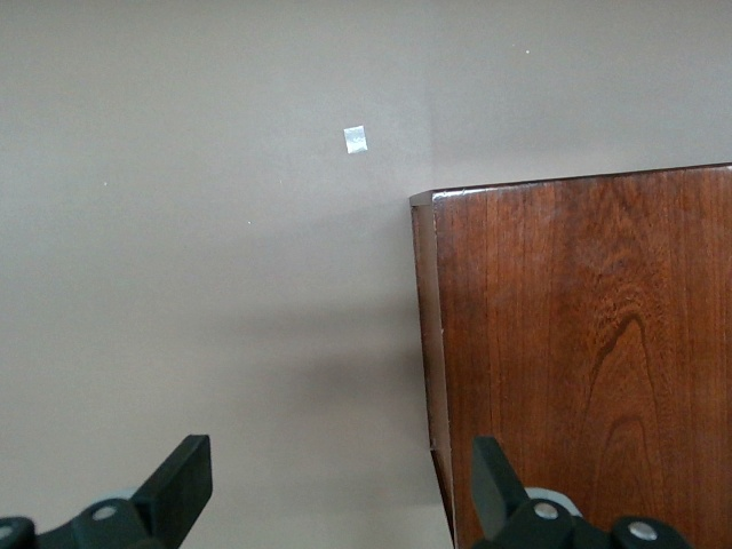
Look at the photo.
Q: At which pixel can you see the box, and how far away, in mm? Answer "absent" if you can't see it.
A: (583, 355), 359 mm
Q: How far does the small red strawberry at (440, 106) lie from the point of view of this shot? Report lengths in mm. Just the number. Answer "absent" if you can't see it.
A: absent
Q: Which sits further from the lens, the spot at (470, 289) or the spot at (253, 361)?
A: spot at (253, 361)
Q: Locate a small pale square and estimate the distance from the camera (mm). Answer "absent" if you can't see it.
A: (355, 140), 534 mm
